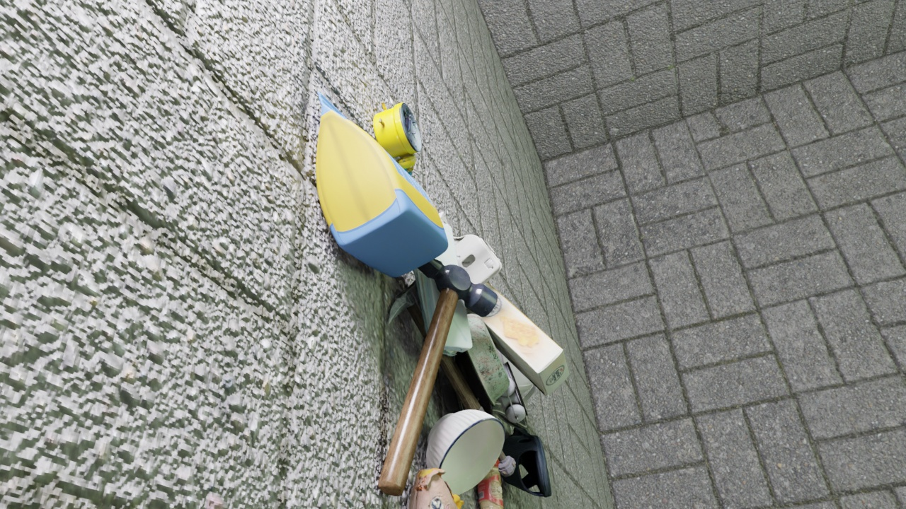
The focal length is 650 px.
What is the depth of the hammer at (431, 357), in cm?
80.3
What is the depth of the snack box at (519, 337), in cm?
107.6
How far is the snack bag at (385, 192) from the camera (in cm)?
81.9
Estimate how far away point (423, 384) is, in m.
0.921
